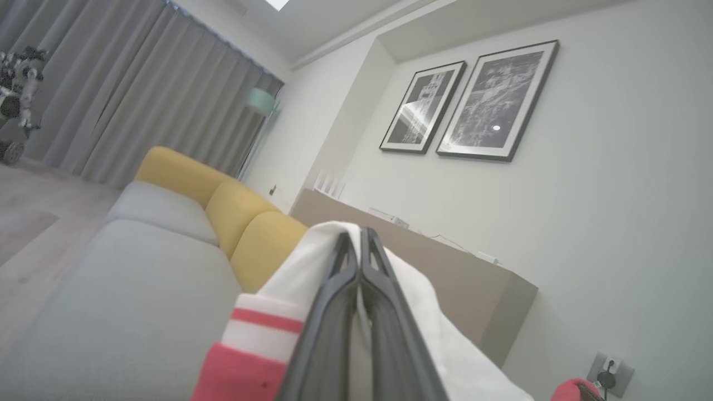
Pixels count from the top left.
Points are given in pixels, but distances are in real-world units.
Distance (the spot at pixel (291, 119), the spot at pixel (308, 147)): 78 cm
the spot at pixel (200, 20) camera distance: 290 cm
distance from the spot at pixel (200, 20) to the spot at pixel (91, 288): 336 cm
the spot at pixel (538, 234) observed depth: 98 cm
